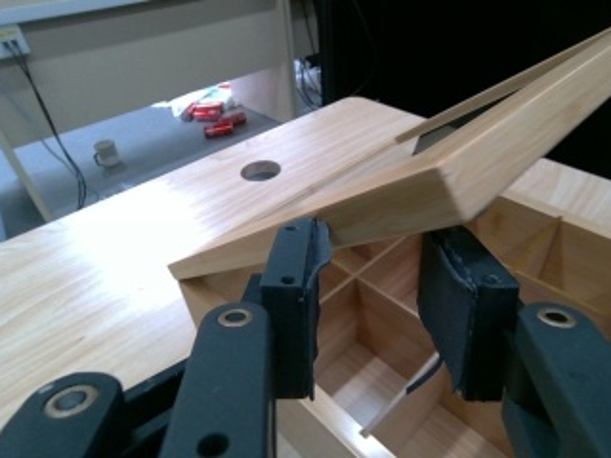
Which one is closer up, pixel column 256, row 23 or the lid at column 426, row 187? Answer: Comparing pixel column 256, row 23 and the lid at column 426, row 187, the smaller distance from the camera belongs to the lid at column 426, row 187.
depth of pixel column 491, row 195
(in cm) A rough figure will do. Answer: Seen from the camera, pixel column 491, row 195 lies at a depth of 8 cm.
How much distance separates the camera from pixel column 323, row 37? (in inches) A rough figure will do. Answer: Along the camera's viewing axis, pixel column 323, row 37 is 58 in out.
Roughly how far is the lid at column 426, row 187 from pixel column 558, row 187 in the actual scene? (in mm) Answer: The distance from the lid at column 426, row 187 to pixel column 558, row 187 is 429 mm.
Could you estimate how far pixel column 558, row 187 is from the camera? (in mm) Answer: Seen from the camera, pixel column 558, row 187 lies at a depth of 428 mm.
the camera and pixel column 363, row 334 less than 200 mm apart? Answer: No.
